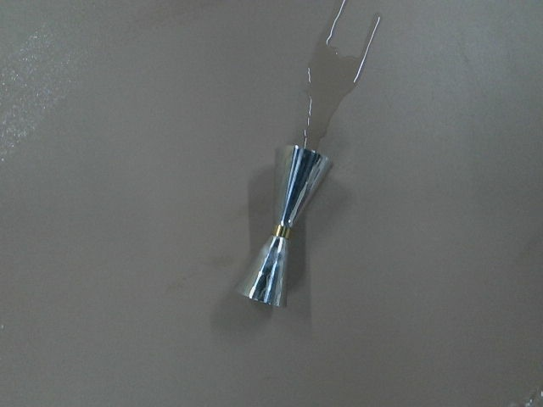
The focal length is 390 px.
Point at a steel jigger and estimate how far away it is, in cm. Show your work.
Pixel: (302, 167)
Endpoints: (257, 300), (307, 149)
Size in the image = √((307 - 257)² + (300 - 149)²) = 159 px
Physical size ≈ 11.7 cm
Depth = focal length · physical size / size in the image = 390 · 11.7 / 159 = 28.7 cm
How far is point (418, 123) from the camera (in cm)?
34.7
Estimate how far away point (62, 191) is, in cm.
32.1
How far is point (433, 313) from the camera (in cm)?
32.0
